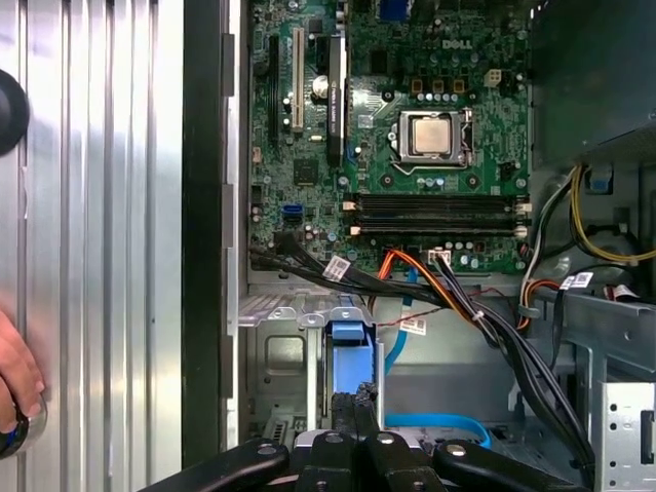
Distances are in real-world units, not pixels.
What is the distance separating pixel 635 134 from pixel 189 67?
266 millimetres

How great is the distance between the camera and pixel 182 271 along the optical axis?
197mm

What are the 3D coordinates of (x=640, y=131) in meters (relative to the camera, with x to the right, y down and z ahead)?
(0.190, -0.069, 0.247)

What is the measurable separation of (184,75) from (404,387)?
12.26 inches

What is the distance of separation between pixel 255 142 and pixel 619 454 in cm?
32.9

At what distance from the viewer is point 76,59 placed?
1.227ft

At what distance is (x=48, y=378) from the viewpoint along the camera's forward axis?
371 millimetres

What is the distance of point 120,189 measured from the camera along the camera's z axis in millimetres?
374

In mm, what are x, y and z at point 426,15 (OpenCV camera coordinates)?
(86, -202, 357)

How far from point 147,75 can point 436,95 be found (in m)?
0.264

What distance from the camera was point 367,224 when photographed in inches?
13.59

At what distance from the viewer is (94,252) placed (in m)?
0.373

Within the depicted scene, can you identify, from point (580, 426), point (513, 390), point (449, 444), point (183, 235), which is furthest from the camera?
point (513, 390)

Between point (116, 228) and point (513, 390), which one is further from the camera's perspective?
point (116, 228)

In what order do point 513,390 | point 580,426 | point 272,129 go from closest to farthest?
point 580,426 < point 513,390 < point 272,129

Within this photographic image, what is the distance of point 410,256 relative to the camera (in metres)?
0.345

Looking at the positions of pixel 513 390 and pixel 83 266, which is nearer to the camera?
pixel 513 390

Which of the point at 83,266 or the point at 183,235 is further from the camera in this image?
the point at 83,266

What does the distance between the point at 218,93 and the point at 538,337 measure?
0.944ft

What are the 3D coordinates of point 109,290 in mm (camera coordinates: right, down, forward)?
(-203, 41, 373)

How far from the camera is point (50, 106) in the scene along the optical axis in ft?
1.226

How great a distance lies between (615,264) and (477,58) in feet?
0.669

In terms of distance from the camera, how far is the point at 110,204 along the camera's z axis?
14.71 inches
